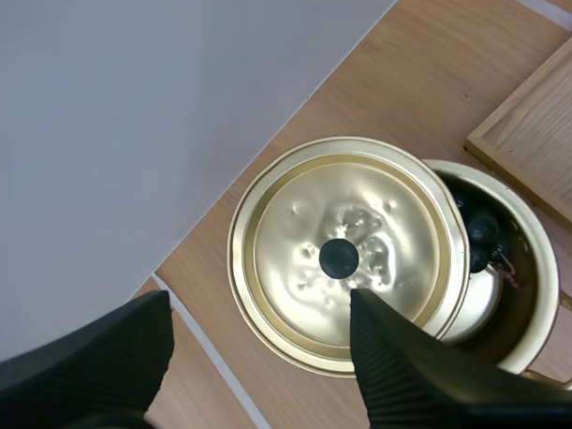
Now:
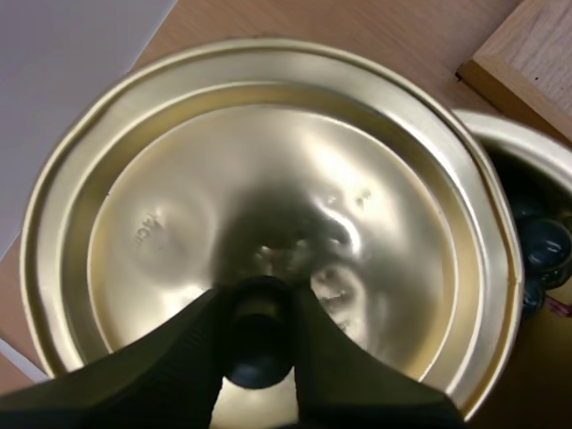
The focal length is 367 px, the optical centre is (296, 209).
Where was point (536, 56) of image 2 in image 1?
[510, 139]
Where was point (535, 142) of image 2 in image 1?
[478, 176]
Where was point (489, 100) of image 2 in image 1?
[483, 163]
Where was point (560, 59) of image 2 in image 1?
[524, 141]
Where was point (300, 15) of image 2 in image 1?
[374, 113]
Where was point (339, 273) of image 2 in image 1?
[376, 234]
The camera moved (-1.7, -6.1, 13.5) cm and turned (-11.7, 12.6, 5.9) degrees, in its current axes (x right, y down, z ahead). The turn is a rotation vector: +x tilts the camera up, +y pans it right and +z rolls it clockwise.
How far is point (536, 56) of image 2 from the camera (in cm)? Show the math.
Match in image 1: (510, 139)
Lens distortion: small
Without the rotation = (510, 139) rotated by (11.7, -12.6, -5.9) degrees = (411, 50)
Shift in x = 411 - 536 = -125 px
Pixels from centre = 411 - 296 = 115 px
Depth = (focal length * move right - pixels from centre * move ahead) / shift = (367 * (-1.7) - 115 * 13.5) / (-125) = (-623.9 - 1552.5) / (-125) = -2176.4 / (-125) = 17.4 cm
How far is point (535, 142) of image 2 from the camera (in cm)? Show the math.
Match in image 1: (478, 176)
Lens distortion: small
Without the rotation = (478, 176) rotated by (11.7, -12.6, -5.9) degrees = (384, 89)
Shift in x = 384 - 535 = -151 px
Pixels from centre = 384 - 296 = 88 px
Depth = (focal length * move right - pixels from centre * move ahead) / shift = (367 * (-1.7) - 88 * 13.5) / (-151) = (-623.9 - 1188) / (-151) = -1811.9 / (-151) = 12.0 cm
